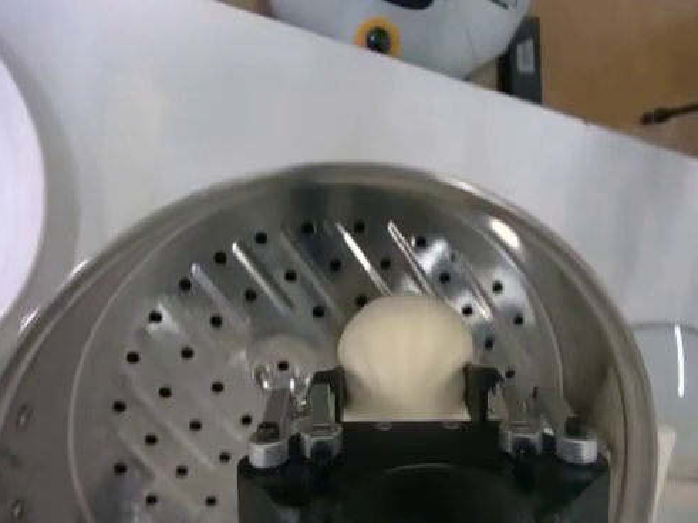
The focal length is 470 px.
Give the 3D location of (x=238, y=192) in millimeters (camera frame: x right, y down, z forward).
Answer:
(-40, -25, 176)

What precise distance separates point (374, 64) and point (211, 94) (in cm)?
13.2

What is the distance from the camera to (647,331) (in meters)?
0.446

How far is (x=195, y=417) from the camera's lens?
0.851 feet

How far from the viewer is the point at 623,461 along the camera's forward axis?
0.723ft

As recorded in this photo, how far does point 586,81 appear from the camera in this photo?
1.162 metres

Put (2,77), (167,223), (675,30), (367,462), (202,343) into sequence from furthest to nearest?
(675,30) → (2,77) → (202,343) → (167,223) → (367,462)

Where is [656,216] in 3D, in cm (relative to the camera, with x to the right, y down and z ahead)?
(29.7, -4.3, 42.9)

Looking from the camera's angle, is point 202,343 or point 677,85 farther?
point 677,85

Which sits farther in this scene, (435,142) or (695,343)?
(695,343)

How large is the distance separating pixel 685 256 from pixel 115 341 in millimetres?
494

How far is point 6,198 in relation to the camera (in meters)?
0.349

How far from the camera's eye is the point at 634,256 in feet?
1.420

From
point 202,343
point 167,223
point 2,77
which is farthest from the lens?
point 2,77

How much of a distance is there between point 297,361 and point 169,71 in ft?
0.823

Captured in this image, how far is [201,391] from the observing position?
0.844ft

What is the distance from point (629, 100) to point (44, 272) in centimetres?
133.5

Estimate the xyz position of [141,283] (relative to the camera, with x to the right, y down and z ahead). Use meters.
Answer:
(-0.103, 0.011, 0.241)

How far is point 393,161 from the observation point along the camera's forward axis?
0.397 m

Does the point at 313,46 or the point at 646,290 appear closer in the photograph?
the point at 313,46

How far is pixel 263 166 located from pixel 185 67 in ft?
0.304

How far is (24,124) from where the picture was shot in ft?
1.107

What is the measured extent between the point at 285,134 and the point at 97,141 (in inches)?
5.52
